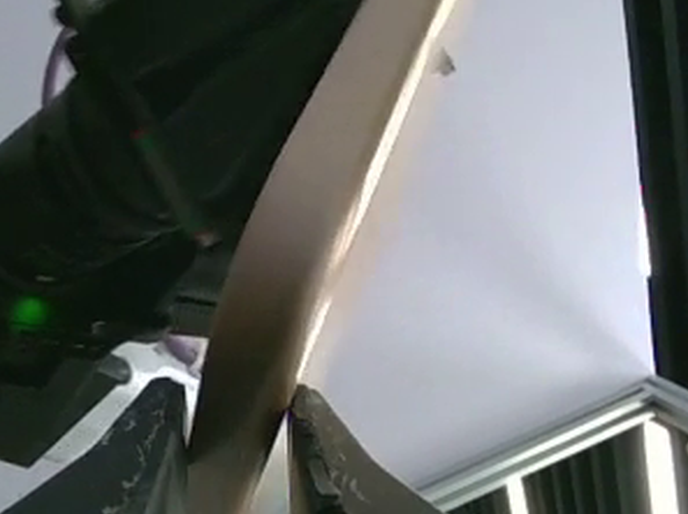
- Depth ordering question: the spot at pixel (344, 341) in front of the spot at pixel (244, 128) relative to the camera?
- No
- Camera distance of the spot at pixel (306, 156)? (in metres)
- 0.130 metres
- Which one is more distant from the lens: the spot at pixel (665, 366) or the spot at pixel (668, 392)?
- The spot at pixel (665, 366)
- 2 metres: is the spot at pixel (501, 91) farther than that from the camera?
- No
